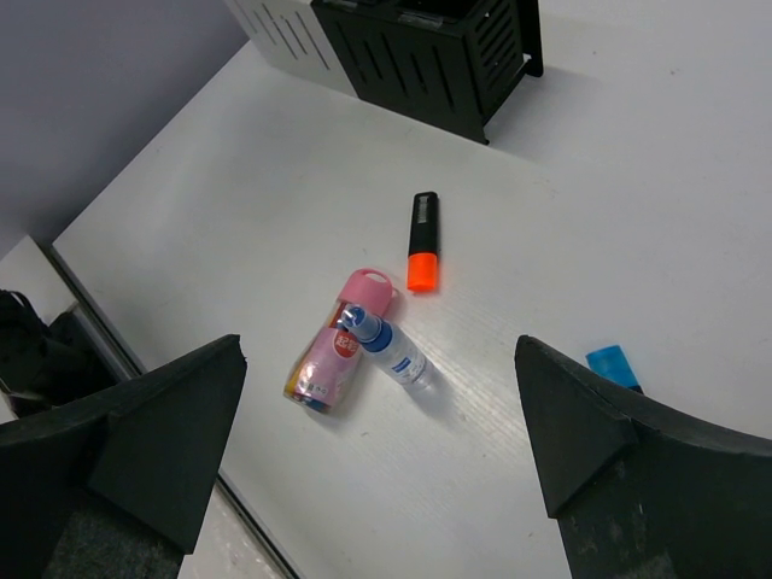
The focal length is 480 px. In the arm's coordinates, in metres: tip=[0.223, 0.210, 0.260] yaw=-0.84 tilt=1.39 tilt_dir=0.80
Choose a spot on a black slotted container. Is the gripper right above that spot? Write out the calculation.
Black slotted container: at (440, 63)
Spot straight below the gripper: (499, 462)
Offset right in the picture ~ -0.003 m
Offset up in the picture ~ 0.318 m
Picture right, in the arm's axes = (cos(yaw), sin(yaw)) = (cos(-0.84), sin(-0.84)) = (0.667, -0.745)
Picture up, in the arm's axes = (-sin(yaw), cos(yaw)) = (0.745, 0.667)
Move = offset right * picture right + offset up * picture up = -0.003 * (0.667, -0.745) + 0.318 * (0.745, 0.667) = (0.235, 0.214) m
Target = tip + move = (0.223, 0.210) + (0.235, 0.214) = (0.458, 0.424) m
Length of the move = sqrt(0.235**2 + 0.214**2) = 0.318 m
Lined up (within 0.02 m)? 0.318 >= 0.02, so no
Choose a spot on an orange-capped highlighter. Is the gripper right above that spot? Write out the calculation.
Orange-capped highlighter: at (425, 228)
Spot straight below the gripper: (499, 462)
Offset right in the picture ~ -0.046 m
Offset up in the picture ~ 0.206 m
Picture right, in the arm's axes = (cos(yaw), sin(yaw)) = (cos(-0.84), sin(-0.84)) = (0.667, -0.745)
Picture up, in the arm's axes = (-sin(yaw), cos(yaw)) = (0.745, 0.667)
Move = offset right * picture right + offset up * picture up = -0.046 * (0.667, -0.745) + 0.206 * (0.745, 0.667) = (0.123, 0.172) m
Target = tip + move = (0.223, 0.210) + (0.123, 0.172) = (0.346, 0.382) m
Length of the move = sqrt(0.123**2 + 0.172**2) = 0.211 m
Lined up (within 0.02 m)? 0.211 >= 0.02, so no
